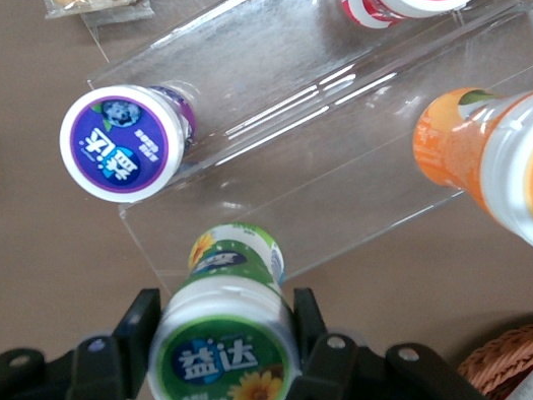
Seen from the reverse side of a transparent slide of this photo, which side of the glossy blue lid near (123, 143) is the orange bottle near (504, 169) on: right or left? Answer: left
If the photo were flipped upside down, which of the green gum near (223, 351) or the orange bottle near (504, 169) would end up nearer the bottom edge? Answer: the orange bottle
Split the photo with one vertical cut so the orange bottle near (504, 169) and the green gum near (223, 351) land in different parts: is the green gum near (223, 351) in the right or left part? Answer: left
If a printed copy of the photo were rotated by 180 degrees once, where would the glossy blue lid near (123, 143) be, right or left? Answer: right
